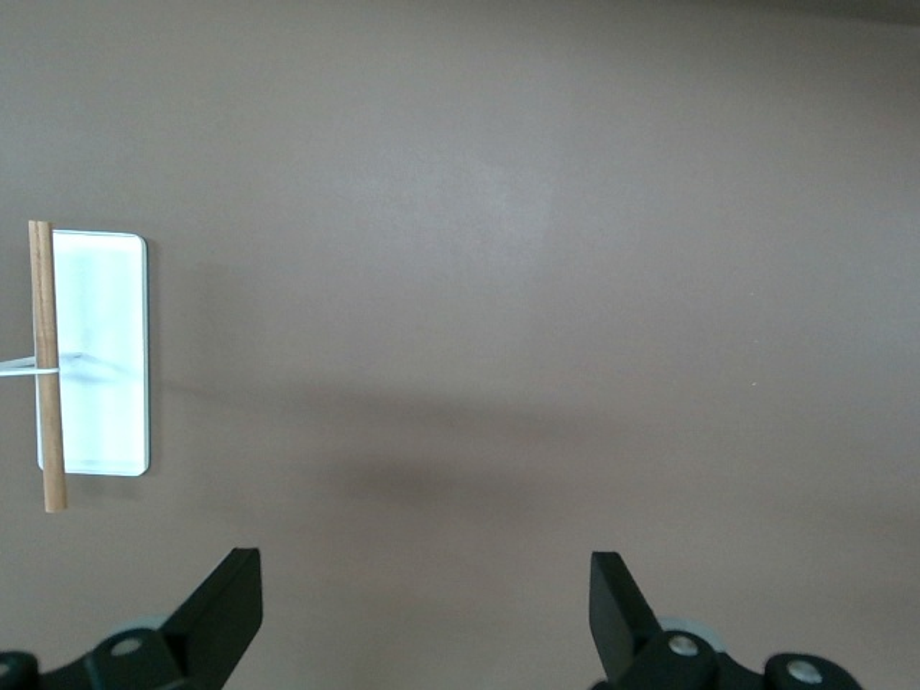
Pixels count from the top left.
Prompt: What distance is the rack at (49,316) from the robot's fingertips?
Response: 431 millimeters

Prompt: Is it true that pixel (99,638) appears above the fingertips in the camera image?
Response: no

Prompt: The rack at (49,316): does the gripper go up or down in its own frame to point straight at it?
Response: up

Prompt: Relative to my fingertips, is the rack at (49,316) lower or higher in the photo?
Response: higher

